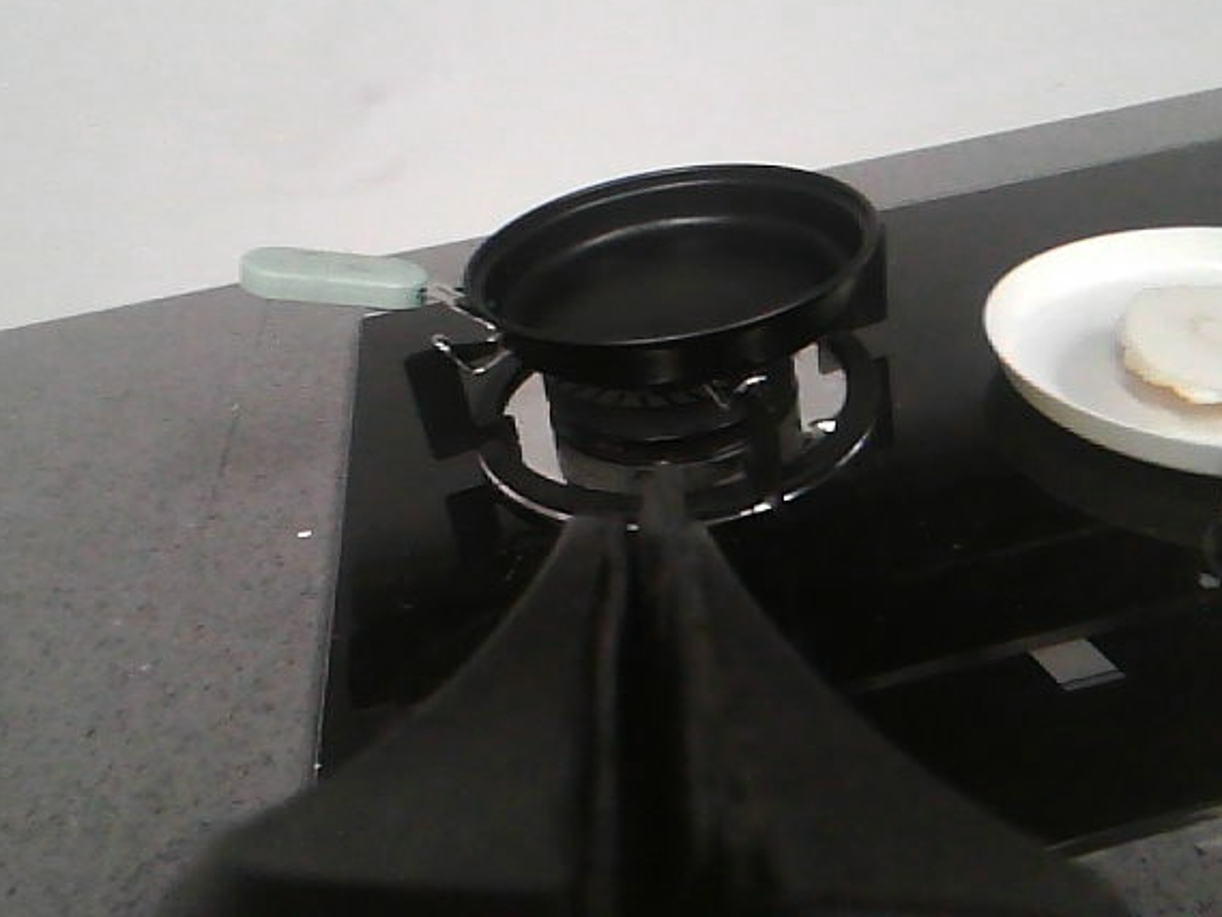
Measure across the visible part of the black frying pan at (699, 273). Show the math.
True span ≈ 15.2 cm
Opposite edges: (469, 306), (875, 248)
Span in the image = sqrt((875 - 469)^2 + (306 - 248)^2) = 410 px
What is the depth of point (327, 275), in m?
0.376
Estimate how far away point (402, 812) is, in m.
0.062
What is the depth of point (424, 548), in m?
0.410
